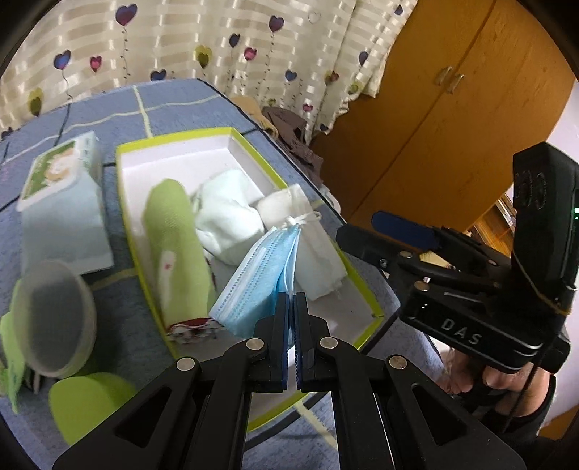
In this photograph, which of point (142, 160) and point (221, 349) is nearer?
point (221, 349)

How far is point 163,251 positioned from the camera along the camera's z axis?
0.392ft

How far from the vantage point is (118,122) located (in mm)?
243

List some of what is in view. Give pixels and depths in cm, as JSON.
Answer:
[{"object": "blue masks", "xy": [253, 286], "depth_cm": 12.3}]

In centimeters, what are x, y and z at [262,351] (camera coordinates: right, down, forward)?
(-0.9, 3.9, 7.3)

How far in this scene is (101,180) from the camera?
0.579ft

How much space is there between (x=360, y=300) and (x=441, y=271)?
103mm

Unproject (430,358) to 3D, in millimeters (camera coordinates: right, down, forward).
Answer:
(167, 136, 196)

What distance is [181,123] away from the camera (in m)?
0.282

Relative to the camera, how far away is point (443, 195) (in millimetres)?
681

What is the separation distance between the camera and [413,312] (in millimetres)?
82

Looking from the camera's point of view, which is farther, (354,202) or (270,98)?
(354,202)

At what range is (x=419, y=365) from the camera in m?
0.188

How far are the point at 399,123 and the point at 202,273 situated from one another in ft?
2.940

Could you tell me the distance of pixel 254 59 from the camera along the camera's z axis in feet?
1.753

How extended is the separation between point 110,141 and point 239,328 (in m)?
0.310

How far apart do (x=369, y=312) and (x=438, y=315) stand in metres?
0.115

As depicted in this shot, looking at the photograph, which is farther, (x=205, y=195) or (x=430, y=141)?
(x=430, y=141)
